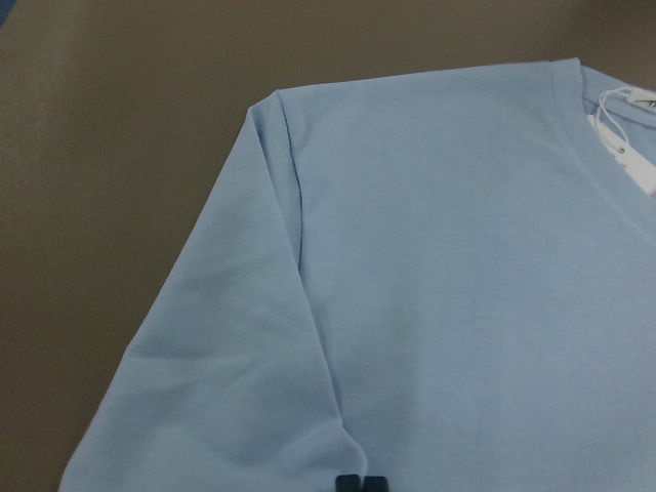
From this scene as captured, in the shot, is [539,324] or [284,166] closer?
[539,324]

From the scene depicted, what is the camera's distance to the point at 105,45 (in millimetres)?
260

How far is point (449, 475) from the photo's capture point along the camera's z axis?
0.599ft

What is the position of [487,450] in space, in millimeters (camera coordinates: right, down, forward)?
(62, 79, 187)

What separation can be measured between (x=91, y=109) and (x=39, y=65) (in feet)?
0.143

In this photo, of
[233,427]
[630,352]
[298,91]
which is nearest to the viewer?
[233,427]

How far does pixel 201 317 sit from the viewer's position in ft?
0.658

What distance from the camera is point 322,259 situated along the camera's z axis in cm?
21.6

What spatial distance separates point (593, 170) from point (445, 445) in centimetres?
15.5

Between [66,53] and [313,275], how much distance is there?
18.4 centimetres

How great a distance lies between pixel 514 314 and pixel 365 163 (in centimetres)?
9.9

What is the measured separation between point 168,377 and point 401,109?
0.171m

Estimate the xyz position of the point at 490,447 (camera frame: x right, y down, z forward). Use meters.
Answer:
(0.064, 0.078, 0.187)

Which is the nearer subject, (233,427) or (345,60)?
(233,427)

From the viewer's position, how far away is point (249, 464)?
7.08 inches

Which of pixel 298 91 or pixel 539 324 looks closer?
pixel 539 324

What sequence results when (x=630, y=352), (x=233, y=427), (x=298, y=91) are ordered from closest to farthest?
(x=233, y=427) < (x=630, y=352) < (x=298, y=91)

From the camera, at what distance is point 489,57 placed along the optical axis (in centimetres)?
26.6

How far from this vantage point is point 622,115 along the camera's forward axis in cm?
25.3

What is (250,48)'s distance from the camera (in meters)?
0.263

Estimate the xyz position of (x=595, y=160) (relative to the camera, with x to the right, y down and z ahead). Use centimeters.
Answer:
(13.5, -4.5, 24.2)

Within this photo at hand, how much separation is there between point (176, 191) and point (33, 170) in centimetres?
7.1

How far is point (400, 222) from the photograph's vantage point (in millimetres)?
224
